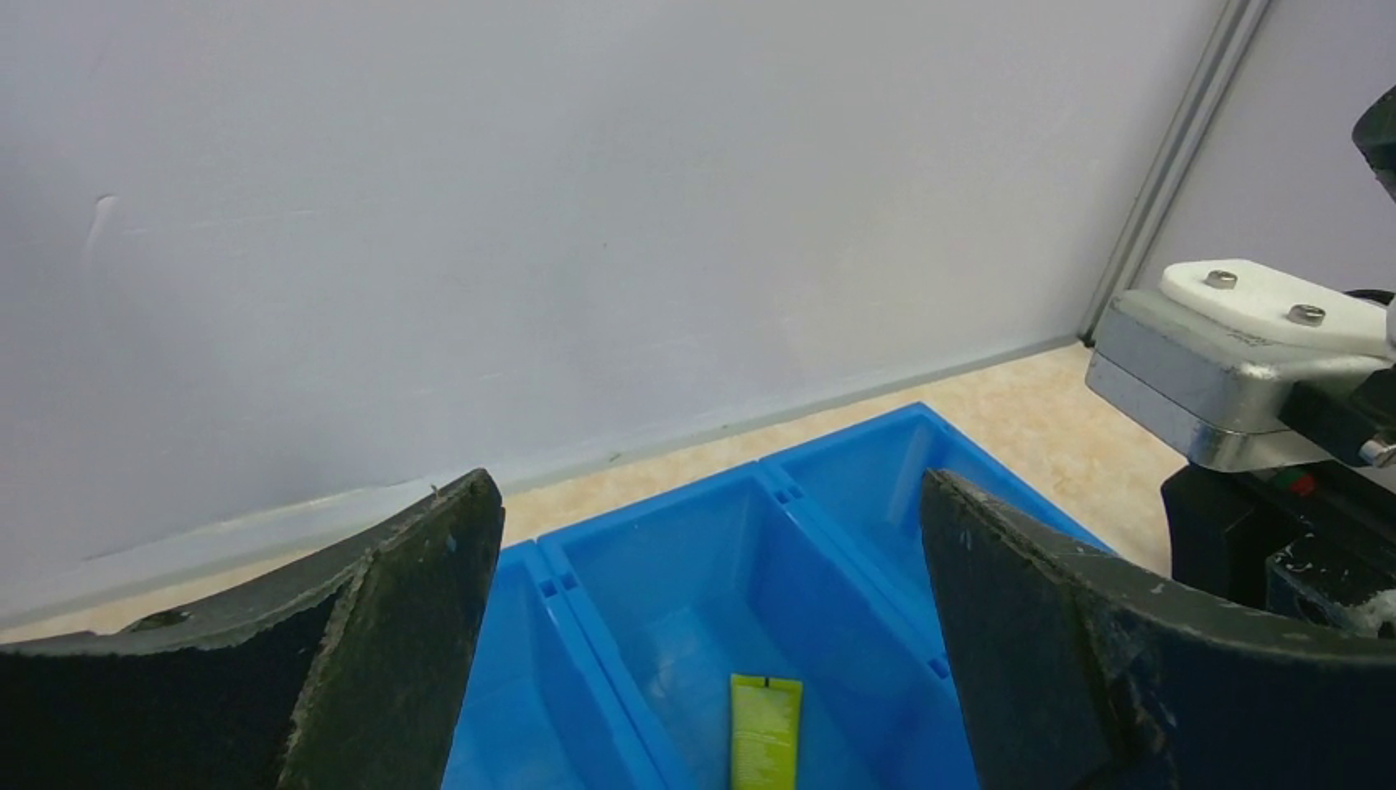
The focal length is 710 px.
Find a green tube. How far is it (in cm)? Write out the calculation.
Location: (763, 695)
Endpoints: (733, 732), (797, 732)
Apparent size = 797 - 733 = 64 px
Physical size ≈ 3.8 cm
Depth = focal length * physical size / apparent size = 710 * 3.8 / 64 = 42.2 cm
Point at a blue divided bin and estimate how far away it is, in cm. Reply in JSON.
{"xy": [715, 591], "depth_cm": 50.8}
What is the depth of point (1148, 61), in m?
0.700
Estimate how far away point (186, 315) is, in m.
0.436
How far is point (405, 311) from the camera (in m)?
0.500
